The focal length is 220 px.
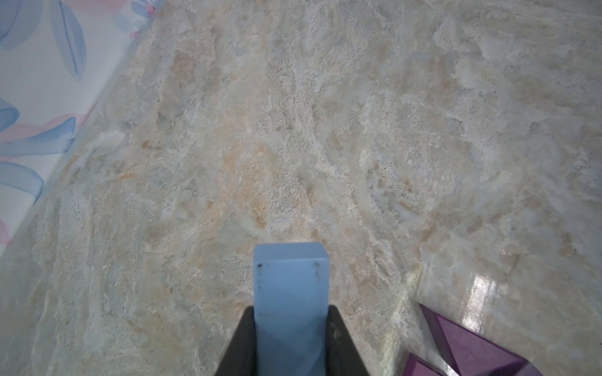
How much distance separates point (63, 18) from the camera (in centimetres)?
26.6

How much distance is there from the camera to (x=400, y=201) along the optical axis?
0.712ft

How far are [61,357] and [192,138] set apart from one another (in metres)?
0.266

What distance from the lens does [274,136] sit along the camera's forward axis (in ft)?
0.824

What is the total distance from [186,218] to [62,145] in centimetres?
24.2

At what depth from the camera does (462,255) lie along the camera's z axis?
0.199 metres

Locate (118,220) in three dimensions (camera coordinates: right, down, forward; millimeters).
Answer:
(-219, 37, 256)

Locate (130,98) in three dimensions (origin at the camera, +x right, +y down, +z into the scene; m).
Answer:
(-0.235, -0.115, 0.295)

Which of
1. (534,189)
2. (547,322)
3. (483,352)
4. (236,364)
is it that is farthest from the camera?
(534,189)

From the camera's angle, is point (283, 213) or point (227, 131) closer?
point (283, 213)

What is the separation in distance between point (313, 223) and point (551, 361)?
0.205 meters

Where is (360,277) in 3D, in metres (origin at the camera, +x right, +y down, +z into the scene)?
(0.054, 0.077, 0.206)

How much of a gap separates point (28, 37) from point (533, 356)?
580 millimetres

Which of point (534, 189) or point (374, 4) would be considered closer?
point (534, 189)

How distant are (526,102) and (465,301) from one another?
18.5cm

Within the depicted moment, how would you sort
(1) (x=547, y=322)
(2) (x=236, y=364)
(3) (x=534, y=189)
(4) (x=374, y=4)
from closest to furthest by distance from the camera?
1. (2) (x=236, y=364)
2. (1) (x=547, y=322)
3. (3) (x=534, y=189)
4. (4) (x=374, y=4)

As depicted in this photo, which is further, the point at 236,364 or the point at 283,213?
the point at 283,213

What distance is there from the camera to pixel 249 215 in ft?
0.769

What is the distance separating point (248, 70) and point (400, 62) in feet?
0.582

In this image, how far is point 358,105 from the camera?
24.5cm

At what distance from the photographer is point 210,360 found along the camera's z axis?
208 millimetres

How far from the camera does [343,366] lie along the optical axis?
0.209 ft

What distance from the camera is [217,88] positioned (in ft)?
0.911
